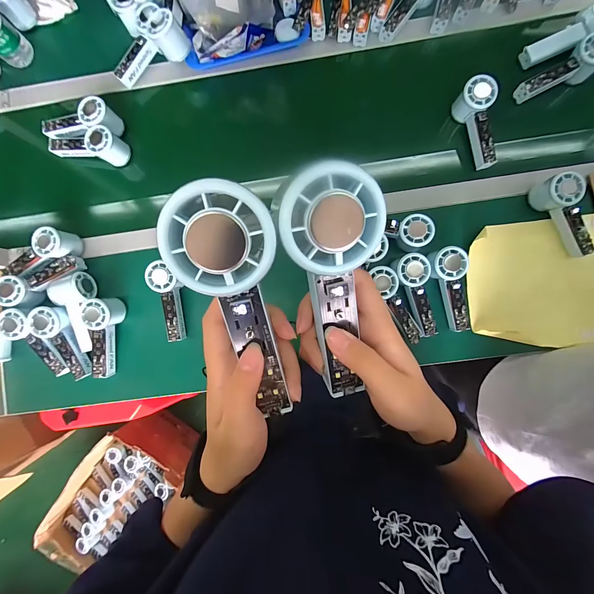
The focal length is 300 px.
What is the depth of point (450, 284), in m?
0.517
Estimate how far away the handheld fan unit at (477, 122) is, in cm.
54.2
